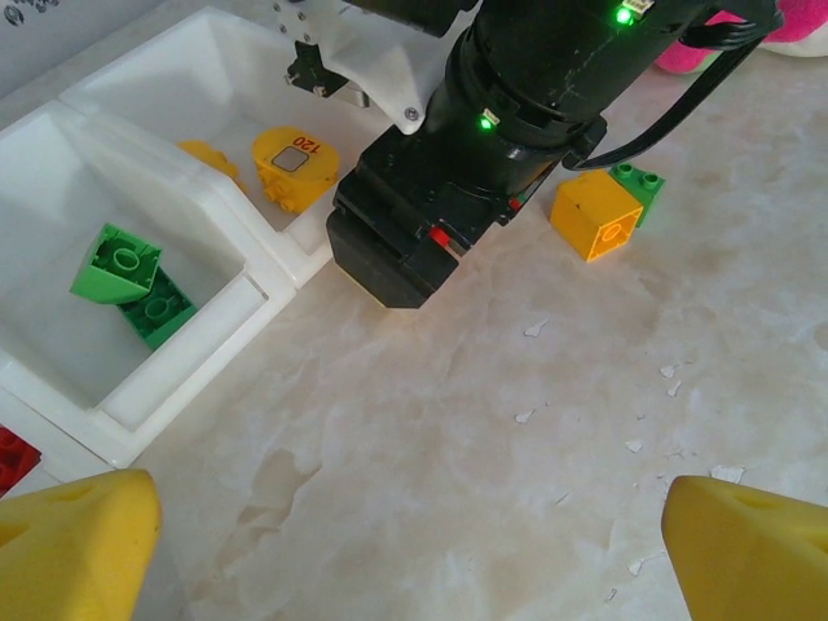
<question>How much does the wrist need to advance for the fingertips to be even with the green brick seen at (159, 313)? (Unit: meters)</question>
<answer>0.187</answer>
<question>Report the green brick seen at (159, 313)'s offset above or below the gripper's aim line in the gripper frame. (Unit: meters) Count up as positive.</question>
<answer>-0.053</answer>
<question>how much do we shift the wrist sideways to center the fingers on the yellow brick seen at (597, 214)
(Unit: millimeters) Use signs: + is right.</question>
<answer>106</answer>
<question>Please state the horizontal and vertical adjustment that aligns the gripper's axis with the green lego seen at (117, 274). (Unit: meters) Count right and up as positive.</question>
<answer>(-0.155, -0.027)</answer>
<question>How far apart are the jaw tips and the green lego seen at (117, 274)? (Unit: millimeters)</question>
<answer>239</answer>
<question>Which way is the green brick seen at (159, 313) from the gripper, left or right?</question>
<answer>left</answer>
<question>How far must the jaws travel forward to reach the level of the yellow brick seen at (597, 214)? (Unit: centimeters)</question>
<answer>21.5</answer>
